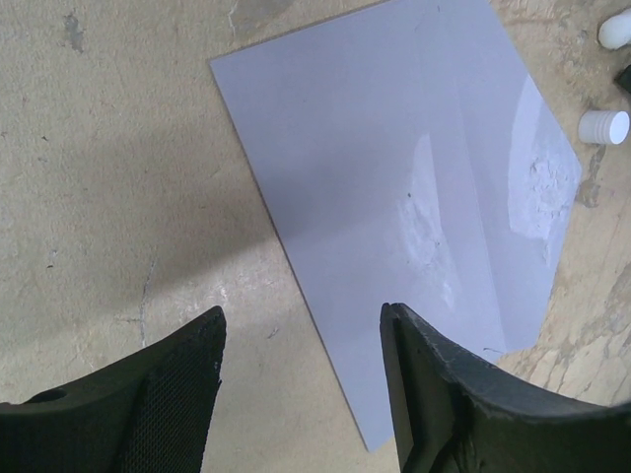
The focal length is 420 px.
### Is it the spot at pixel (539, 289) or the spot at pixel (354, 378) that's closer to the camera?
The spot at pixel (354, 378)

### Estimate the distance that separates the spot at pixel (539, 289) and the spot at pixel (283, 180). Give it in metres.
0.198 metres

### How far does the spot at pixel (553, 273) sit from the spot at pixel (445, 428)? Give it in metres.
0.236 metres

### The spot at pixel (278, 216) or the spot at pixel (445, 428), farther from camera?
The spot at pixel (278, 216)

### Does the spot at pixel (60, 360) fall at a range of less than 0.32 metres from the camera?
Yes

